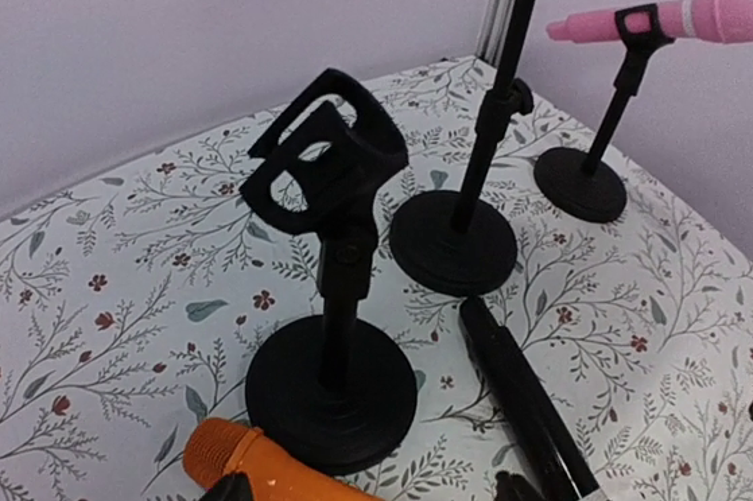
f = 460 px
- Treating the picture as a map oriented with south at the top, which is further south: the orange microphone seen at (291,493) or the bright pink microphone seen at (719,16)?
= the bright pink microphone
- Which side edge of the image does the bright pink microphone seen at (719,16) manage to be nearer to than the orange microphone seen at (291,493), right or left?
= right
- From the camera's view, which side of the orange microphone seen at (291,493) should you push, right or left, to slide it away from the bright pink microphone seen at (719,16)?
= right
